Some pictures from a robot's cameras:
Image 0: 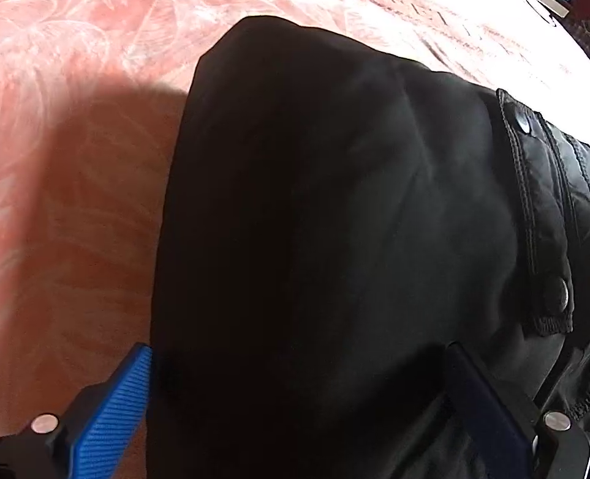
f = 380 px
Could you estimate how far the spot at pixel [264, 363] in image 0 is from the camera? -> Along the camera's viewing axis, the spot at pixel [264, 363] in image 0 is 107 mm out.
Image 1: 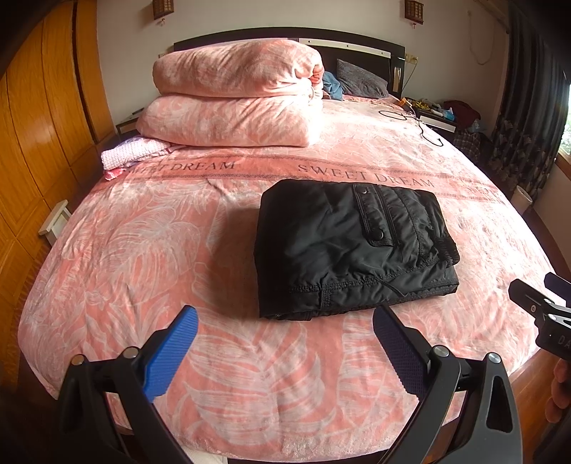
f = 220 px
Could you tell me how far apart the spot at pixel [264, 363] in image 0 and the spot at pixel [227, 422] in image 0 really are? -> The straight-line distance between the spot at pixel [264, 363] in image 0 and the spot at pixel [227, 422] in image 0 is 24 mm.
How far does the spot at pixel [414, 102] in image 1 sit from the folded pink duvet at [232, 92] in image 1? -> The 3D distance between the folded pink duvet at [232, 92] in image 1 and the spot at pixel [414, 102] in image 1 comes to 1657 mm.
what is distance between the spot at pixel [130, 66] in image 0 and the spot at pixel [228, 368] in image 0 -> The 3D distance between the spot at pixel [130, 66] in image 0 and the spot at pixel [228, 368] in image 0 comes to 224 mm.
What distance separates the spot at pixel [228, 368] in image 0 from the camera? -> The distance between the lens and the spot at pixel [228, 368] in image 0 is 110 mm.
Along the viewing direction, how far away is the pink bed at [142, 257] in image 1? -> The pink bed at [142, 257] in image 1 has a depth from the camera of 352 mm.
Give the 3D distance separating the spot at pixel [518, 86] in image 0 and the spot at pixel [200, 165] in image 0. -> Going straight from the spot at pixel [518, 86] in image 0 to the spot at pixel [200, 165] in image 0 covers 457 mm.
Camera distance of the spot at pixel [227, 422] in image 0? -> The depth of the spot at pixel [227, 422] in image 0 is 106 mm.
